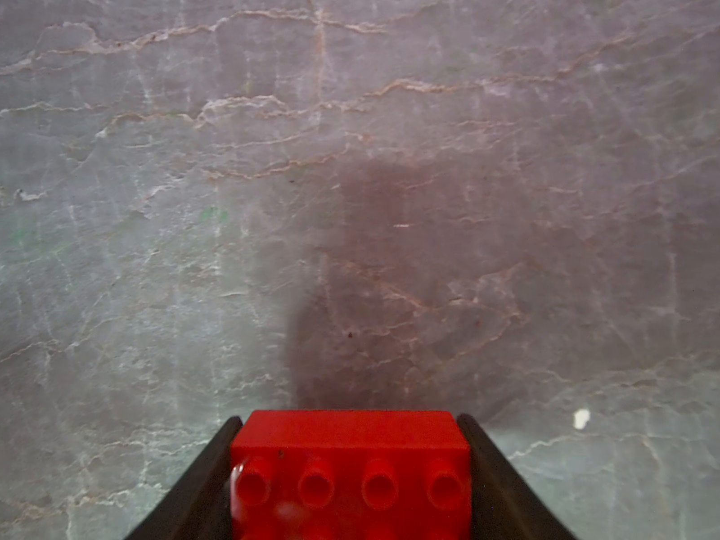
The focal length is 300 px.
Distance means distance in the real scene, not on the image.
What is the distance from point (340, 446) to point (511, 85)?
144 mm

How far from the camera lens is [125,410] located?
12.6 centimetres

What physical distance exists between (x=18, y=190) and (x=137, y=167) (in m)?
0.06

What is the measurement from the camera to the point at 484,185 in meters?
0.13

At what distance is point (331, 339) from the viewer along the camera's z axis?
0.12 metres

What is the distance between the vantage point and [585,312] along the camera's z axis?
123mm

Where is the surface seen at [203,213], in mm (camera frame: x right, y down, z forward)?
(-69, -23, 131)

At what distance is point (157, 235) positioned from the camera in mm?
131

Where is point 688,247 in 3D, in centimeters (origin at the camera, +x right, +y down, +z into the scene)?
(12.9, -0.8, 12.3)

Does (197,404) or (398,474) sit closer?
(398,474)

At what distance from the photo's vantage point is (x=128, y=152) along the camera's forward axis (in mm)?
134

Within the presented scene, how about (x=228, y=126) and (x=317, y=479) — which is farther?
(x=228, y=126)

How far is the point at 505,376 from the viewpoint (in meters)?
0.12

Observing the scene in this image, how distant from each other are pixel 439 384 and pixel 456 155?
0.09 metres

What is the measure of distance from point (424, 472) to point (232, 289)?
3.80 inches

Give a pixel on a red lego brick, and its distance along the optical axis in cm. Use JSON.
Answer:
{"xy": [350, 448], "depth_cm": 7.4}

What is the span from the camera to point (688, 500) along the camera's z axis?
0.383 feet
